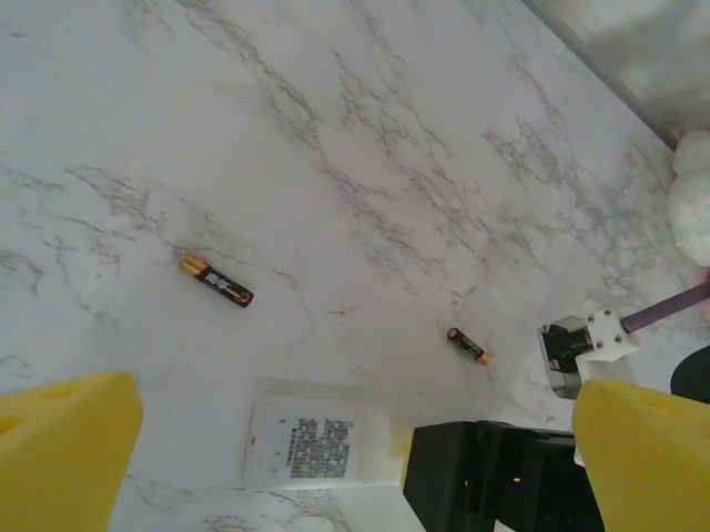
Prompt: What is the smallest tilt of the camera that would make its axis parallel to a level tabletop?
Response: 57 degrees

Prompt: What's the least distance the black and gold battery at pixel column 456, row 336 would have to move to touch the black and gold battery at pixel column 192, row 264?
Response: 156 millimeters

